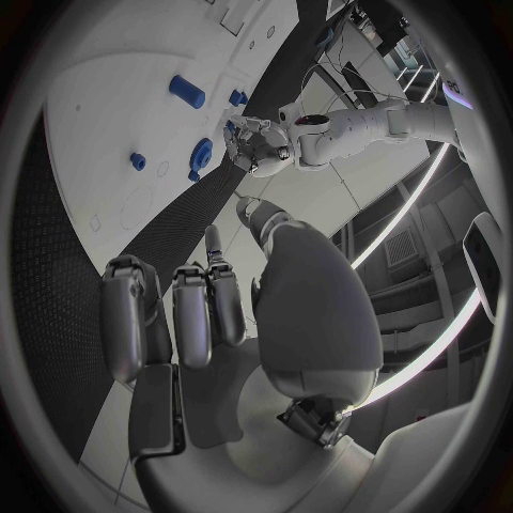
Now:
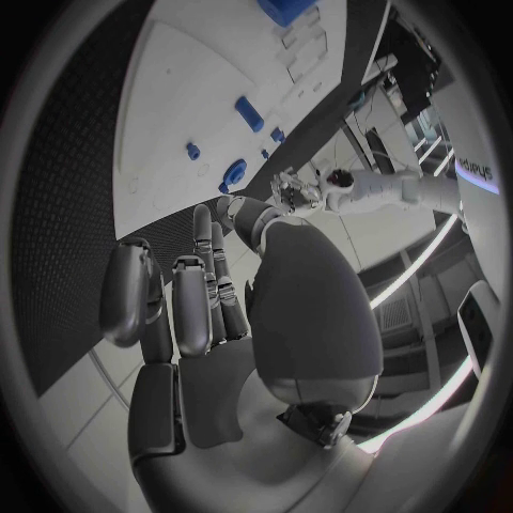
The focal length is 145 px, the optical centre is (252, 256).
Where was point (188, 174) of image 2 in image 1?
[147, 181]
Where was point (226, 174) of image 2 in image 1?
[191, 161]
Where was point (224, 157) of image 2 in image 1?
[183, 147]
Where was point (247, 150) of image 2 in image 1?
[206, 127]
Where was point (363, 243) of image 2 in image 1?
[358, 183]
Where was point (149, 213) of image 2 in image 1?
[121, 237]
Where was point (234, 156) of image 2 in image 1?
[194, 140]
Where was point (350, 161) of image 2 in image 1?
[329, 103]
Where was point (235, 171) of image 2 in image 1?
[201, 153]
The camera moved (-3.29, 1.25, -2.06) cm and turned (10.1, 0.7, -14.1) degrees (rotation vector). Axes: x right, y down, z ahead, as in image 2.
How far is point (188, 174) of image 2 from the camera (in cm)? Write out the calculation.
Match in image 1: (147, 181)
Lens distortion: too large to triangulate
Depth: about 20.9 cm
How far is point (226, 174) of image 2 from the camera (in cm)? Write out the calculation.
Match in image 1: (191, 161)
Lens distortion: too large to triangulate
Depth: about 29.7 cm
